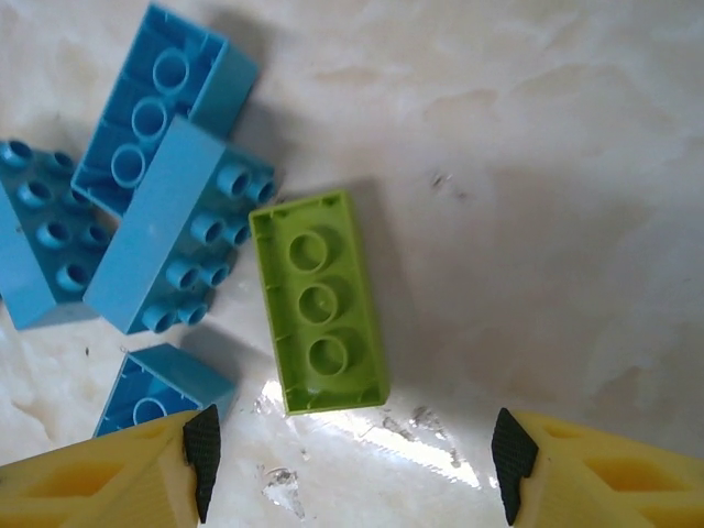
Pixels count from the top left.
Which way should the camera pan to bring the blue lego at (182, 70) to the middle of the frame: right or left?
left
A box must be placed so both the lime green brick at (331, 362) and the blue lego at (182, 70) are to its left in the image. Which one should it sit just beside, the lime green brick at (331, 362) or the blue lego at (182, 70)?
the lime green brick
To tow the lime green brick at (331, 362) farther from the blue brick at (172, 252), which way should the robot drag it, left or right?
right
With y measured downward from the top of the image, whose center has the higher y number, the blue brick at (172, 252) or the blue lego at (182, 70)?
the blue brick
